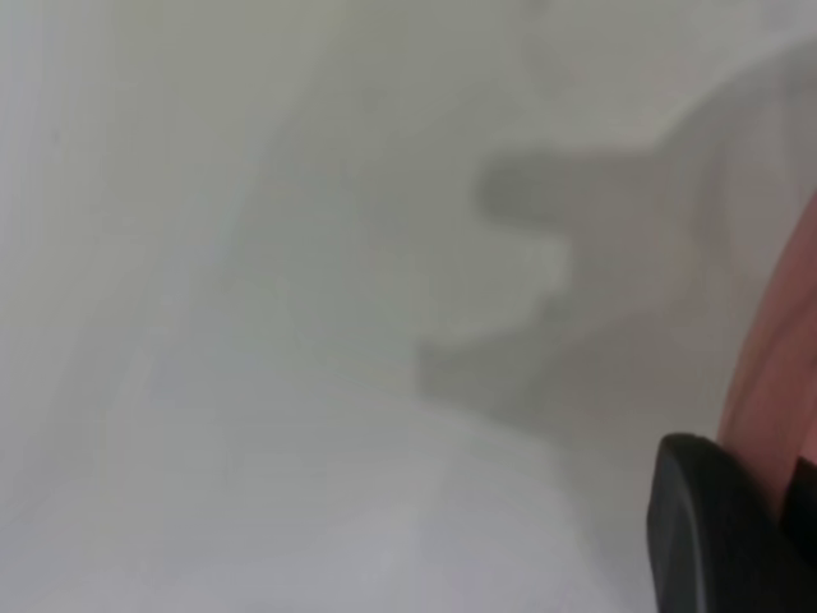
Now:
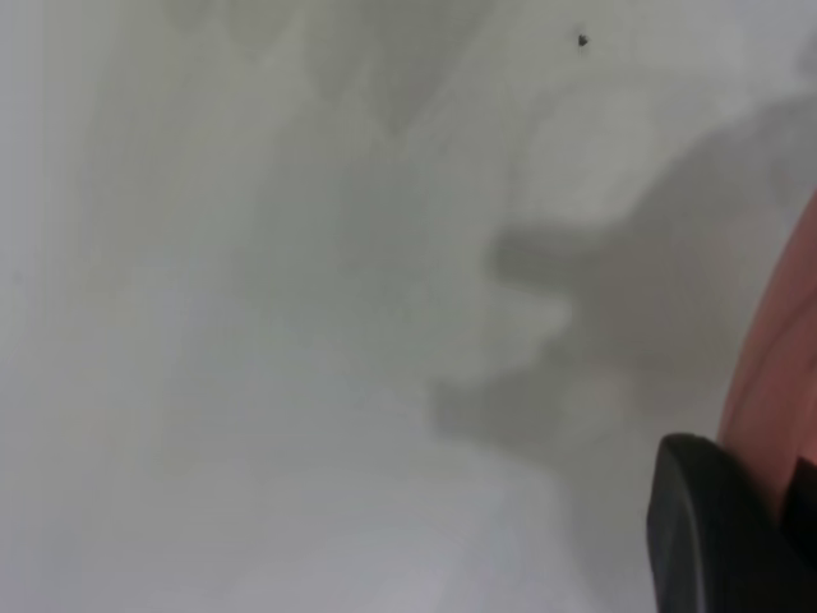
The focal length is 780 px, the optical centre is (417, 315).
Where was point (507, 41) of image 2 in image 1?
out of view
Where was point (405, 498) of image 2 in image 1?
[487, 444]
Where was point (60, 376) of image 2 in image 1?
[102, 263]
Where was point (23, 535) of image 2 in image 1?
[47, 438]
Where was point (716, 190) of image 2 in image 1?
out of view
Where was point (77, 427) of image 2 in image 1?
[117, 323]
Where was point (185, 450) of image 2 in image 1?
[240, 362]
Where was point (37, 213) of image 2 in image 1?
[88, 69]
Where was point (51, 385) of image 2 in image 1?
[91, 272]
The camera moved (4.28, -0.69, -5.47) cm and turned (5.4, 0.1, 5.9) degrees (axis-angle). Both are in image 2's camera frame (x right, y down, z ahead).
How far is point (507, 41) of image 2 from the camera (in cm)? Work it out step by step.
In image 1: out of view, so can't triangulate
Depth ~ 35.8 cm
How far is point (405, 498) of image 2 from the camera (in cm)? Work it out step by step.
In image 1: (487, 444)
Lens distortion: small
Corrected for the turn = (487, 444) rotated by (-5.4, -0.1, -5.9) degrees = (504, 513)
Parallax in x = 504 - 405 = 99 px
Pixels from centre = 504 - 417 = 87 px
Depth = (focal length * move right - pixels from centre * move ahead) / parallax = (780 * 4.28 - 87 * (-5.47)) / 99 = (3338.4 - (-475.89)) / 99 = 3814.29 / 99 = 38.5 cm
